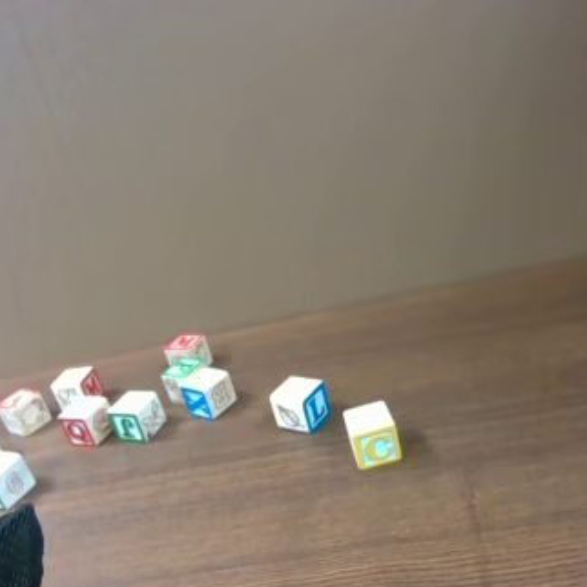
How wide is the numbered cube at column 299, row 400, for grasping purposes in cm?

4.5

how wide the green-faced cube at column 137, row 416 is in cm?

4.1

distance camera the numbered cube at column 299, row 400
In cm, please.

43.1

